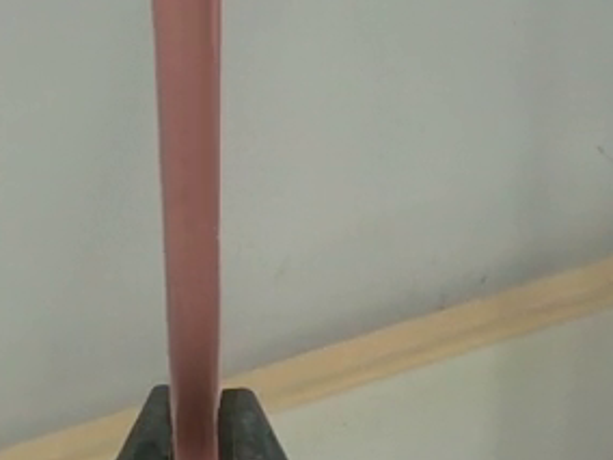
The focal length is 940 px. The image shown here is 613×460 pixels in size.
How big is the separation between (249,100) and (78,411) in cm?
18.7

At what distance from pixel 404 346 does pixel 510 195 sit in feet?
0.351

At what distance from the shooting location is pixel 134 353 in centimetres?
46.2

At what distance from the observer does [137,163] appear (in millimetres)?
500

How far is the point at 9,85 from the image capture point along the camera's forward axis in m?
0.528

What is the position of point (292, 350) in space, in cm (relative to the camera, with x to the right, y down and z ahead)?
(-0.8, 5.9, 45.4)

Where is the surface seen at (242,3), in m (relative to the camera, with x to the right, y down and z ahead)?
(-0.037, -0.126, 0.529)

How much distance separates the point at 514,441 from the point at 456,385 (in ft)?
0.118

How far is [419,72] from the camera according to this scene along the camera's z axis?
50.1 centimetres

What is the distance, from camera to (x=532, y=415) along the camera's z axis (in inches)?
17.00

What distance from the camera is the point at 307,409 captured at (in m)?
0.443

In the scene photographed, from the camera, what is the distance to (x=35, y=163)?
1.667 feet

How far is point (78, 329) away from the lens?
470 mm

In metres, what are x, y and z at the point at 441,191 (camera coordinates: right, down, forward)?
(0.066, -0.019, 0.476)

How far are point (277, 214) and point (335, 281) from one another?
0.047 metres

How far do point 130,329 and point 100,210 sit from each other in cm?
7.0

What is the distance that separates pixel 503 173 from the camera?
476 mm
